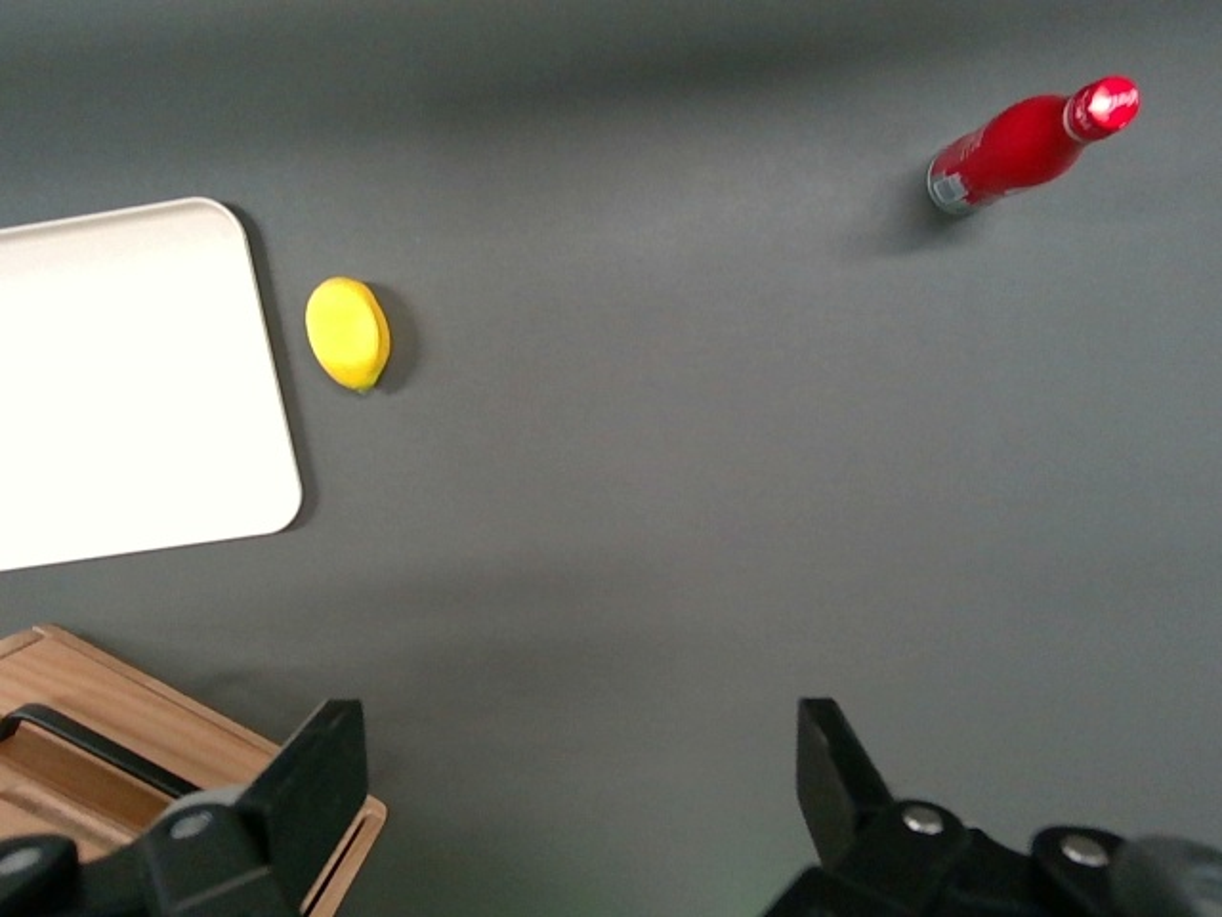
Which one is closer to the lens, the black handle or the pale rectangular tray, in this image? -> black handle
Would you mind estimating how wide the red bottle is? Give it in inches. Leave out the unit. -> 2.1
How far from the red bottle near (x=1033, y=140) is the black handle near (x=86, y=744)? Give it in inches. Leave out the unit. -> 29.0
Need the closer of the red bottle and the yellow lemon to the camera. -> red bottle
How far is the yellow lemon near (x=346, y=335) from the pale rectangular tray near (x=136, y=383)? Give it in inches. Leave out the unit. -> 7.8
